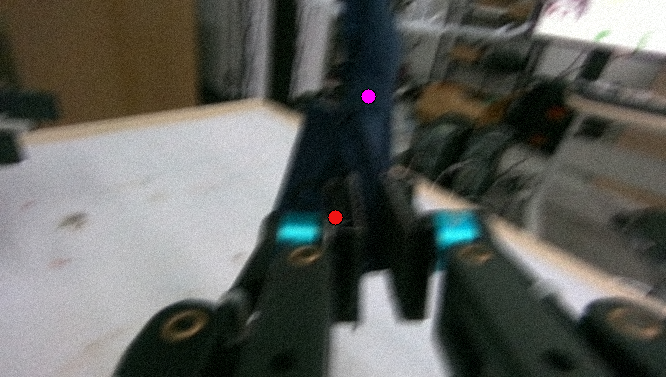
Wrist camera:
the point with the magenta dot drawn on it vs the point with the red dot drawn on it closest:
the point with the red dot drawn on it
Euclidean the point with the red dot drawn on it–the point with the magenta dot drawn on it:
56 mm
